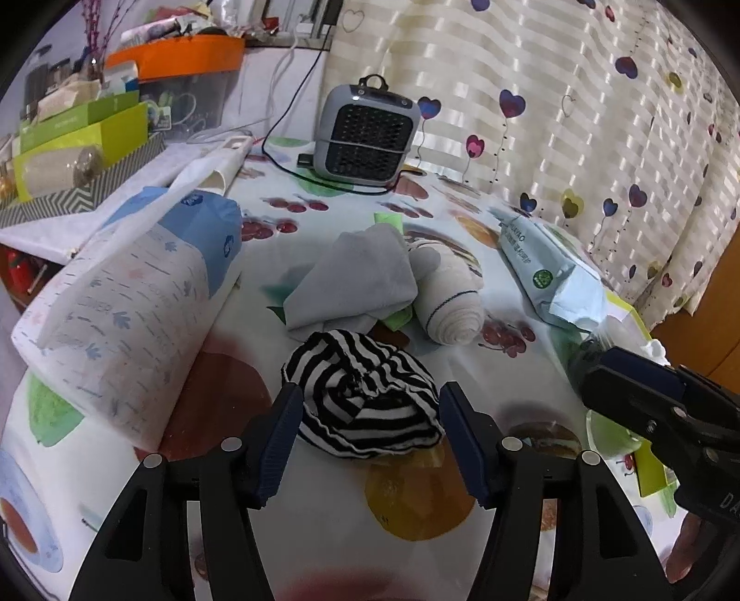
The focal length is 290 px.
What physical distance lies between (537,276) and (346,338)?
0.23 metres

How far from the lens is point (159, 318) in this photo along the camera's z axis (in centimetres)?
9.4

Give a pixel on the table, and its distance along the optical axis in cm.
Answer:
(416, 490), 12.6 cm

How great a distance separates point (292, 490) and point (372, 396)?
61 mm

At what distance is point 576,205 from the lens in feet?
1.76

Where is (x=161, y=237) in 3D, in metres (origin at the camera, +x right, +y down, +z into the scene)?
(-0.097, -0.036, 0.104)

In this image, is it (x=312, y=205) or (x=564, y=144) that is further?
(x=564, y=144)

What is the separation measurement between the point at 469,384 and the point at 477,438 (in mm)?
107

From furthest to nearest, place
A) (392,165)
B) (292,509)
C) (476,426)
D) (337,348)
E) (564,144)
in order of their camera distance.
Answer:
(564,144)
(392,165)
(337,348)
(292,509)
(476,426)

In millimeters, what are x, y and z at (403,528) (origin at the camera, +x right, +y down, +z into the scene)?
(17, 106, 111)

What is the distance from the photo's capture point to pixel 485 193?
1.707ft

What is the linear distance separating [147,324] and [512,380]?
229 millimetres

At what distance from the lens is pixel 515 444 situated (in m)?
0.07

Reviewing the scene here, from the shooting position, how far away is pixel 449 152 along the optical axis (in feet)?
1.59

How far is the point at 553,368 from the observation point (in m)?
0.22

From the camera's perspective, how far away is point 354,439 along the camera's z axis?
12.5cm

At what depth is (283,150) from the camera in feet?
1.28

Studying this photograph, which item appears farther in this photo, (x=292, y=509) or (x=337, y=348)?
(x=337, y=348)
